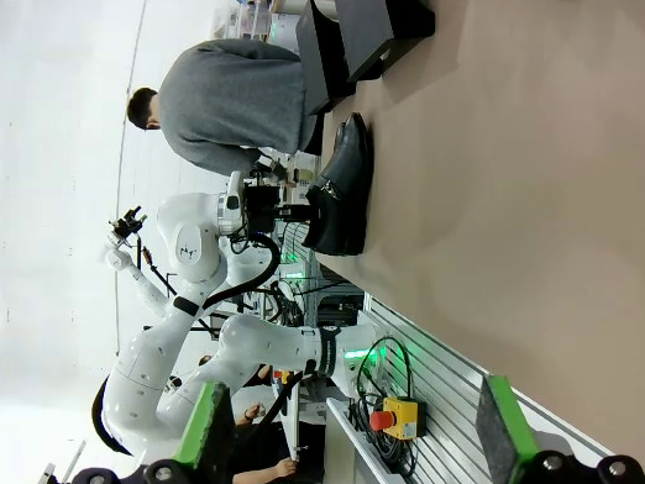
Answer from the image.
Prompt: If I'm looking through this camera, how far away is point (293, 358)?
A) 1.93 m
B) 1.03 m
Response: B)

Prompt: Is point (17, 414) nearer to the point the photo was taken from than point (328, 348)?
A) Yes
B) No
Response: B)

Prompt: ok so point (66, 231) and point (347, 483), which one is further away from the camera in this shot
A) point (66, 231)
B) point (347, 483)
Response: A)

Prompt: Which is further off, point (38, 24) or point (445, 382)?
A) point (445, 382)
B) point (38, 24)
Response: B)

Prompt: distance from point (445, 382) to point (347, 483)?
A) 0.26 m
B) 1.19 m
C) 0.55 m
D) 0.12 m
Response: C)

